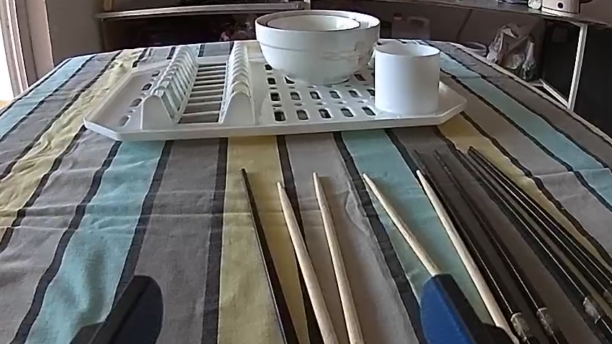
For someone standing in front of the camera and facing it, is the cup to their right or left?
[a] right
[b] left
b

From the middle of the image, which direction, left or right, should a sideways sweep go so that it reaches the border having never met the cup?
[a] right
[b] left
b

